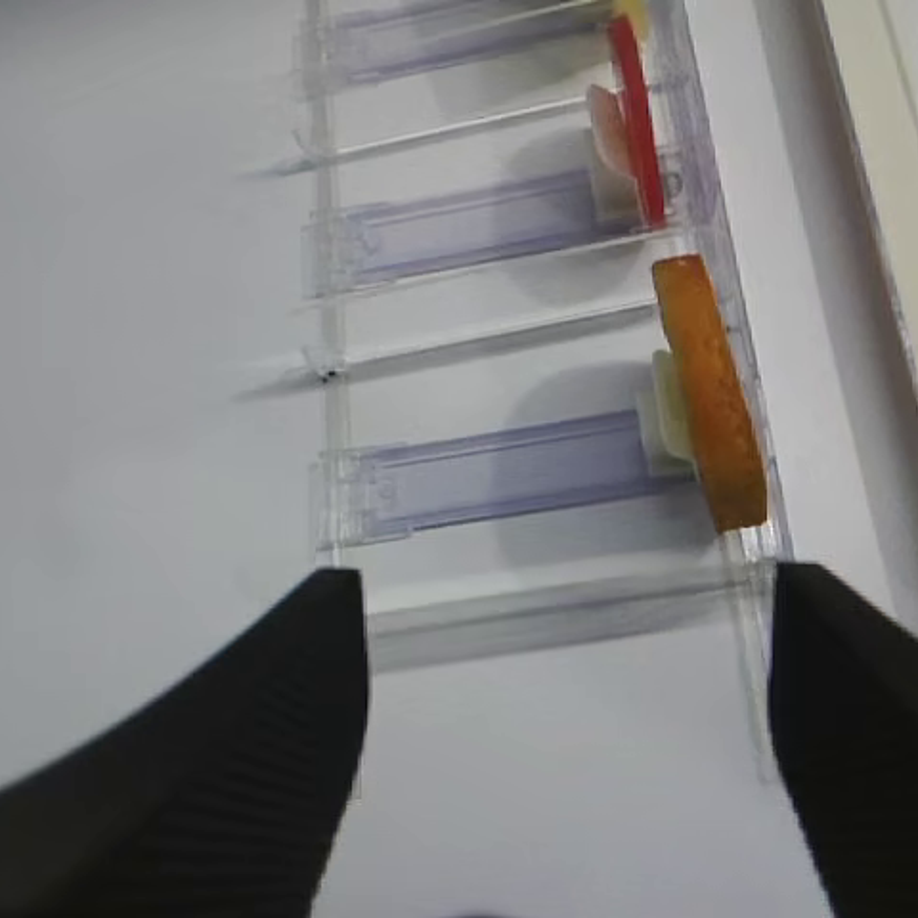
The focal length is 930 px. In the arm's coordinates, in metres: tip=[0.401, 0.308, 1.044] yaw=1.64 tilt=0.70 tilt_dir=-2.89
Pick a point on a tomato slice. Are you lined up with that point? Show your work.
Tomato slice: at (637, 134)
Spot straight below the gripper: (663, 685)
Error right in the image ≈ 0.001 m
Error up in the image ≈ 0.194 m
Image right, in the arm's axes = (cos(yaw), sin(yaw)) = (cos(1.64), sin(1.64)) = (-0.069, 0.998)
Image up, in the arm's axes = (-sin(yaw), cos(yaw)) = (-0.998, -0.069)
Move = error right * image right + error up * image up = 0.001 * (-0.069, 0.998) + 0.194 * (-0.998, -0.069) = (-0.194, -0.012) m
Target = tip + move = (0.401, 0.308) + (-0.194, -0.012) = (0.207, 0.296) m
Length of the move = sqrt((-0.194)^2 + (-0.012)^2) = 0.194 m
Lined up (within 0.02 m)? 0.194 >= 0.02, so no
